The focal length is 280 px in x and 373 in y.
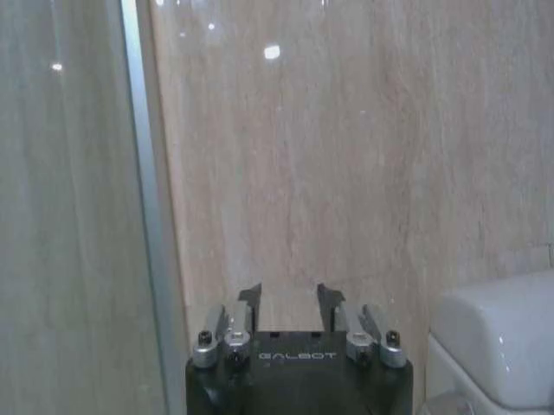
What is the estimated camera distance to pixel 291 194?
0.445m

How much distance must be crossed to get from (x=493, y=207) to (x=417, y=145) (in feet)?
0.443

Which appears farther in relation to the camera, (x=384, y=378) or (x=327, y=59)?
(x=327, y=59)

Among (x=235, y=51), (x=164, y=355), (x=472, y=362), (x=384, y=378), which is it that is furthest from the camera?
(x=235, y=51)

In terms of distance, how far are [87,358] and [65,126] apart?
283 millimetres

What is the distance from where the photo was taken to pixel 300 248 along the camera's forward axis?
443 mm

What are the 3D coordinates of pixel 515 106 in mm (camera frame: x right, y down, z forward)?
(356, -122, 417)

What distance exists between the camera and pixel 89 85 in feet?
1.455

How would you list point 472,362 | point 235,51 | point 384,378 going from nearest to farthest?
point 384,378, point 472,362, point 235,51

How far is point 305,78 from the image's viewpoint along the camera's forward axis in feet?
1.464

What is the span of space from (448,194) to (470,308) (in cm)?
16.3

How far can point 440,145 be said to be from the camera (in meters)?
0.426

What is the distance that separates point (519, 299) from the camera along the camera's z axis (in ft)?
0.941

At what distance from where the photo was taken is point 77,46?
1.463ft

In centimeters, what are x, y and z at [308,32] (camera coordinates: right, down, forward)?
(4.6, -22.0, 44.8)

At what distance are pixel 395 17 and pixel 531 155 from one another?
25.9 cm

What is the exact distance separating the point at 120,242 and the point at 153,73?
208 millimetres

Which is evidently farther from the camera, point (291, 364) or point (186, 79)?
point (186, 79)

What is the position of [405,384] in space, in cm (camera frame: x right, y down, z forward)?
(5.2, 5.3, 11.6)

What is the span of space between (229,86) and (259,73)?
5.1cm

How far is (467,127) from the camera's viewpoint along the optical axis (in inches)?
16.64

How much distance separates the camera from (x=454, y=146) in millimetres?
424

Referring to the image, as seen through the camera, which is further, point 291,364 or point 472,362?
point 472,362
